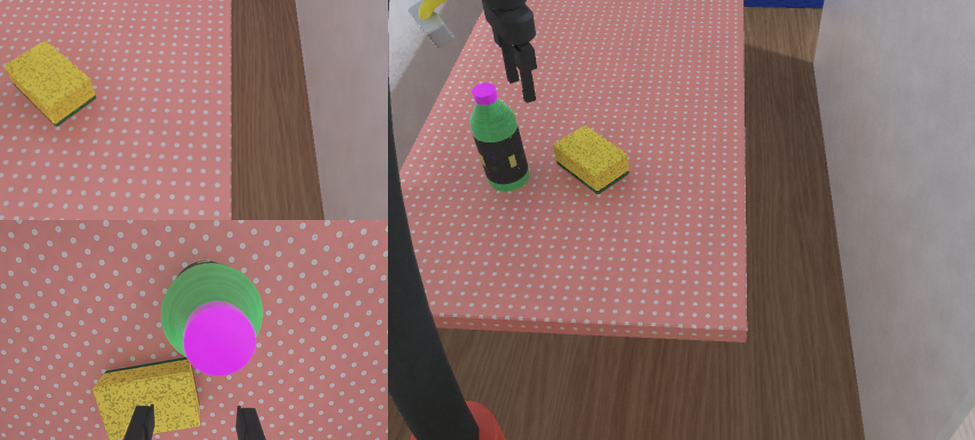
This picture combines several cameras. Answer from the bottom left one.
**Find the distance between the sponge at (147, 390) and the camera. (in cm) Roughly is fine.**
24

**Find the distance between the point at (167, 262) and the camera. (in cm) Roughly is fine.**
24

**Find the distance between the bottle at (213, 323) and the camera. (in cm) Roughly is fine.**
10

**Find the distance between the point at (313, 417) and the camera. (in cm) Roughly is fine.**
29

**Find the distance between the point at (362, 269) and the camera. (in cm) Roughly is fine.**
25

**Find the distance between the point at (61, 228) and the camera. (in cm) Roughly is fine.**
23

